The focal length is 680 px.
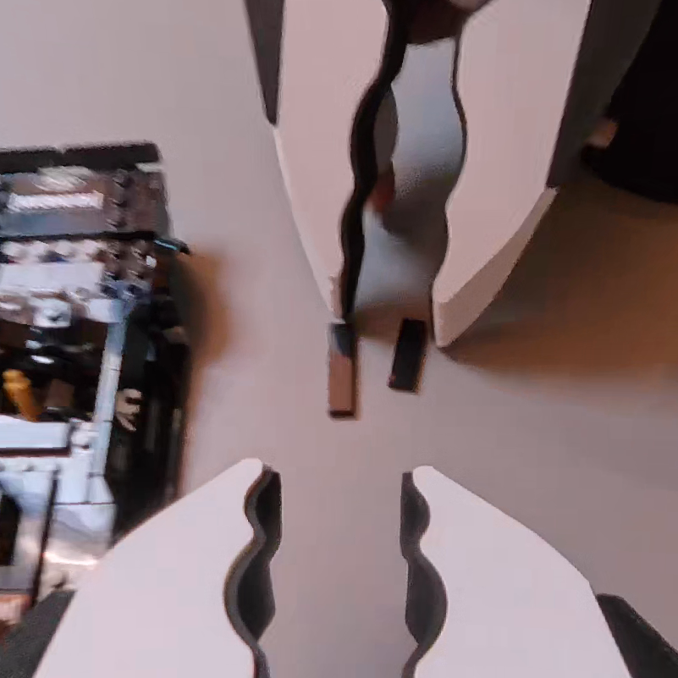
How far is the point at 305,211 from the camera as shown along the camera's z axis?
0.686 feet

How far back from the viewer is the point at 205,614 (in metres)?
0.082

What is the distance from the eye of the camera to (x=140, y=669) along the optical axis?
73 mm

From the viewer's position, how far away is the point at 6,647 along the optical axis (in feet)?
0.249

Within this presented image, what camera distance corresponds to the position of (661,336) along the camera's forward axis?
0.717 ft

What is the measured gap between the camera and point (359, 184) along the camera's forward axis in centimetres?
20.3

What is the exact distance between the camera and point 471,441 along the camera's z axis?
8.01 inches

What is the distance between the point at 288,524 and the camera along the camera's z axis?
19.3cm

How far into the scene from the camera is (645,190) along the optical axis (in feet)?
0.812
